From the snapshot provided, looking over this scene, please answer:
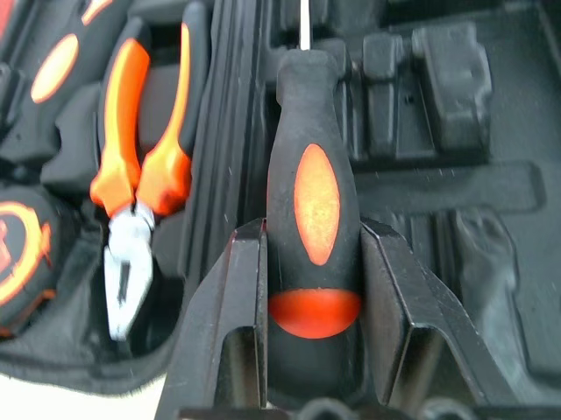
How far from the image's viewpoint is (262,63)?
0.482 feet

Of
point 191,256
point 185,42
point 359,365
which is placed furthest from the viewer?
point 185,42

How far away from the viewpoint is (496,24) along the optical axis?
0.137 m

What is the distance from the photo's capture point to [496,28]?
5.37 inches

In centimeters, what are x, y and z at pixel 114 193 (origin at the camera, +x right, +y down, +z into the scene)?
(-6.8, -0.7, 14.2)

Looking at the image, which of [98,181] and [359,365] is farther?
[98,181]

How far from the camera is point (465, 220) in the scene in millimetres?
110

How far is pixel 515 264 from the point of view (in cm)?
10.0

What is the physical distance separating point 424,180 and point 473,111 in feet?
0.092

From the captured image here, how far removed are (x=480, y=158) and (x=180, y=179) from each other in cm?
11.1

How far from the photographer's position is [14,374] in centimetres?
12.7

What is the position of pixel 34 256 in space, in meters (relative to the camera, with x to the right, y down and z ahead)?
(-0.100, 0.019, 0.140)

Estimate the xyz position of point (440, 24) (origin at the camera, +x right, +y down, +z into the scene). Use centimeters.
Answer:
(6.8, -8.0, 14.5)

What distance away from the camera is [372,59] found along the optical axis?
0.433 ft

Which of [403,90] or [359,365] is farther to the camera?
[403,90]

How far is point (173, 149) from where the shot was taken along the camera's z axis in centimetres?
14.0

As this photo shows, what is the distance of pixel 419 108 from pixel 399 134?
0.012 meters

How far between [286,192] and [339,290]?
0.026 m

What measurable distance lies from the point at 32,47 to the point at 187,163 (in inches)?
5.36

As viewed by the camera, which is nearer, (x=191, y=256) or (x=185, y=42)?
(x=191, y=256)

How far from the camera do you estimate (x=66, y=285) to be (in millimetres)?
141

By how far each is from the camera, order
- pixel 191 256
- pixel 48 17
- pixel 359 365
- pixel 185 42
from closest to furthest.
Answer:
pixel 359 365
pixel 191 256
pixel 185 42
pixel 48 17

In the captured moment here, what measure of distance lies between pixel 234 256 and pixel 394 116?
0.285 ft
